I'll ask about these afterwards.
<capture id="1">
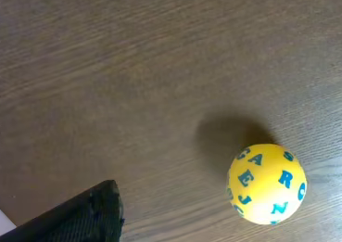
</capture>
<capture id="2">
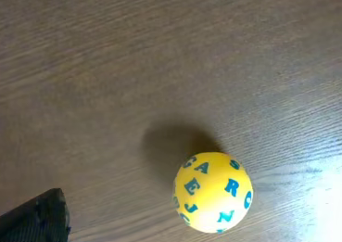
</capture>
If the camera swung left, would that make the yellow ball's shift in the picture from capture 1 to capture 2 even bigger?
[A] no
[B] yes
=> [A] no
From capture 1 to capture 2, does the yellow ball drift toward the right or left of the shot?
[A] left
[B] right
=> [A] left
